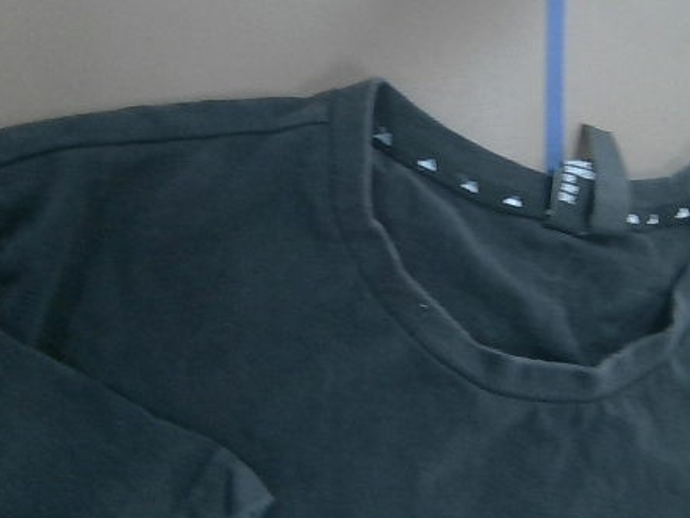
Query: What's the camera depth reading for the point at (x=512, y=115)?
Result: about 311 millimeters
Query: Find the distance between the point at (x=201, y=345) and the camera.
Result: about 245 millimeters
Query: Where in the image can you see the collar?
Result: (x=549, y=370)
